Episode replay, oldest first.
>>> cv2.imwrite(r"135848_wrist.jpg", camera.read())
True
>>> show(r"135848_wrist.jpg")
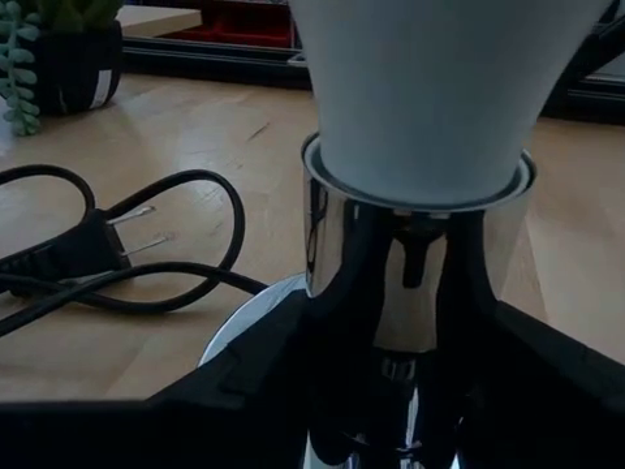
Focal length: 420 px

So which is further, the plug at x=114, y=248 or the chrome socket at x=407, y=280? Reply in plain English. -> Seen from the camera, of the plug at x=114, y=248 and the chrome socket at x=407, y=280 the further one is the plug.
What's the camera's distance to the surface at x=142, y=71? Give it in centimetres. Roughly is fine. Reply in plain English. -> The surface at x=142, y=71 sits 44 cm from the camera.
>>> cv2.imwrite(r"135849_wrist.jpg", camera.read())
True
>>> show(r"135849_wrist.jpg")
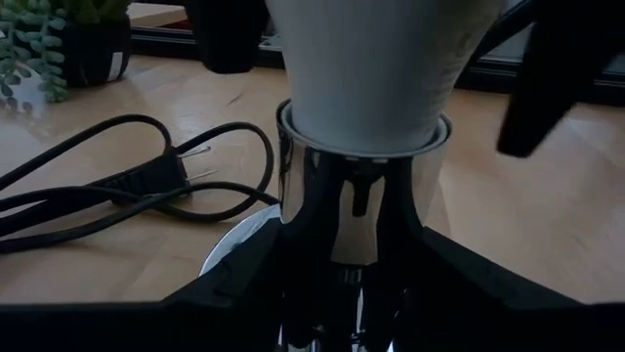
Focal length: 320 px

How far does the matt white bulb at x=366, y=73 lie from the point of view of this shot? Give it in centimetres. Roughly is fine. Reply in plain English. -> The matt white bulb at x=366, y=73 has a depth from the camera of 6 cm.
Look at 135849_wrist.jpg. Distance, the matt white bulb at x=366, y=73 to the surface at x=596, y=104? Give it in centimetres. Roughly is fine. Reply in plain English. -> The distance separating the matt white bulb at x=366, y=73 and the surface at x=596, y=104 is roughly 41 cm.
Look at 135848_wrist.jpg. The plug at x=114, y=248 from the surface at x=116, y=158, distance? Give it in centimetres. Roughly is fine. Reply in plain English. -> Taking depth into account, the plug at x=114, y=248 and the surface at x=116, y=158 are 12 cm apart.
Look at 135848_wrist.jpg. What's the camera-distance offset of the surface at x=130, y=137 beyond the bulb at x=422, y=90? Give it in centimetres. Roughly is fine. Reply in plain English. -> Depth-wise, the surface at x=130, y=137 exceeds the bulb at x=422, y=90 by 25 cm.
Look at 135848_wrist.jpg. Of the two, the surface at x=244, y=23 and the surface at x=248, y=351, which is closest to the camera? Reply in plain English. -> Of the surface at x=244, y=23 and the surface at x=248, y=351, the shallower in depth is the surface at x=248, y=351.
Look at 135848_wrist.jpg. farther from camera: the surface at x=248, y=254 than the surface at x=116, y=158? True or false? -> false
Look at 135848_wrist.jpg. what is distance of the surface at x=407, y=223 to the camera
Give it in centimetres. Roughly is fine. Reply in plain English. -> The scene depth at the surface at x=407, y=223 is 6 cm.
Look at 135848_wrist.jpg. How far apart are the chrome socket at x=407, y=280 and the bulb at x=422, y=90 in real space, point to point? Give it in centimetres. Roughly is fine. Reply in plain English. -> Taking depth into account, the chrome socket at x=407, y=280 and the bulb at x=422, y=90 are 3 cm apart.
